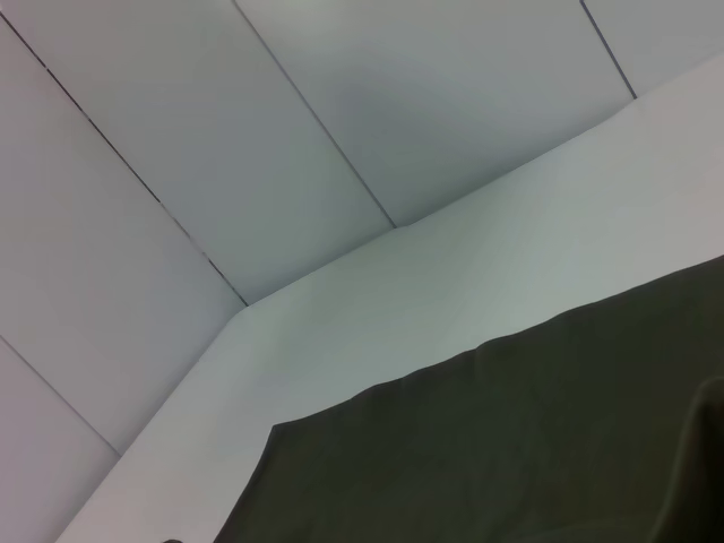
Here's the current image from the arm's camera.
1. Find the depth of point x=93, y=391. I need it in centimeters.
105.1 cm.
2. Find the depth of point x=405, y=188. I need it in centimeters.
103.2 cm.
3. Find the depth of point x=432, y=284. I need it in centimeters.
79.6 cm.
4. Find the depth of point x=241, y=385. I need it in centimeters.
93.9 cm.
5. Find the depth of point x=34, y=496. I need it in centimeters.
93.2 cm.
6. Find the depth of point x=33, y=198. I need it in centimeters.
106.1 cm.
